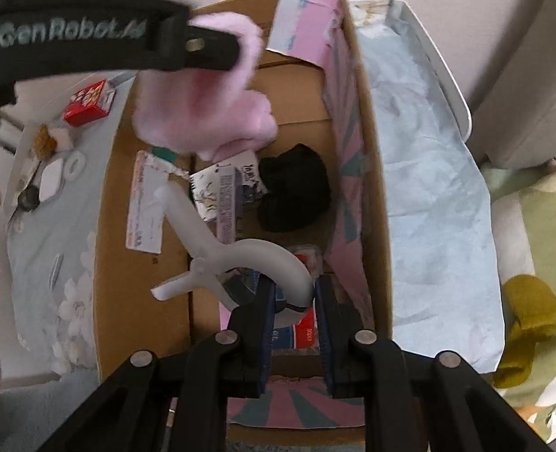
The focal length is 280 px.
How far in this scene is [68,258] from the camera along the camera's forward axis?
0.280 metres

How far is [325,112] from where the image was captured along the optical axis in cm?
24.5

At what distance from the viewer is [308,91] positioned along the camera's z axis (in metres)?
0.254

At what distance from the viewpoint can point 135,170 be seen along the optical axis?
0.182m

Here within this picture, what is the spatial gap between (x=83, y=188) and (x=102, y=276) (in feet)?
0.738

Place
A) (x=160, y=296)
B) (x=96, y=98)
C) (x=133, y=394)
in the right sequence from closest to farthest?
(x=133, y=394) < (x=160, y=296) < (x=96, y=98)

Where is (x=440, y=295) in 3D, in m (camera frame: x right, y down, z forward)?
(0.142, 0.063, 0.209)

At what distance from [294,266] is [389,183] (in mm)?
164

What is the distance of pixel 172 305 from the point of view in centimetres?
20.6

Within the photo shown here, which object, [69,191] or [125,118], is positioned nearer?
[125,118]

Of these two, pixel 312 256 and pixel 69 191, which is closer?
pixel 312 256

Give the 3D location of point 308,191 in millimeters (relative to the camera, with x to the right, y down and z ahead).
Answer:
(22, -25, 205)

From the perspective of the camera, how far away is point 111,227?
15.8 cm

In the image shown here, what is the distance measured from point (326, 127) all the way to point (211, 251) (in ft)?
0.554

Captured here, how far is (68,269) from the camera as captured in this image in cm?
27.6

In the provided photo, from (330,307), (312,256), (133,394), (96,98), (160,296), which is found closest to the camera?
(133,394)

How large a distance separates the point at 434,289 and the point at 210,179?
0.210 meters

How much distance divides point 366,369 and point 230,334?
0.041m

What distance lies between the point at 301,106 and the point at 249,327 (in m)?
0.226

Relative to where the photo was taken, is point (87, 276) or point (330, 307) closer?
point (330, 307)

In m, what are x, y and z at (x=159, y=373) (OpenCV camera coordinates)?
(-0.034, 0.042, 0.066)

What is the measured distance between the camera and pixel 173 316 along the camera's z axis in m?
0.205

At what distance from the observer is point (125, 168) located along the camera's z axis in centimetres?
17.3
